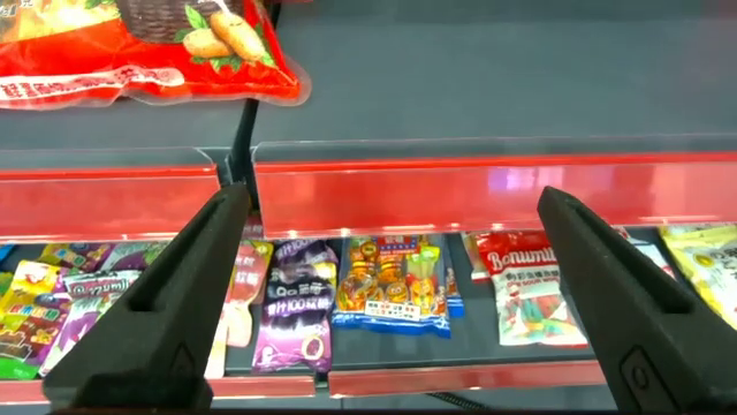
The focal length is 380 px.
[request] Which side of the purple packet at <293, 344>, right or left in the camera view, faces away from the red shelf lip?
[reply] Left.
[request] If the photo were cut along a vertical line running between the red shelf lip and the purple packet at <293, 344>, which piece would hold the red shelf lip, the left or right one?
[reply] Right.
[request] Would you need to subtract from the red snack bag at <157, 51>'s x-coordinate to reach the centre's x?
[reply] No.
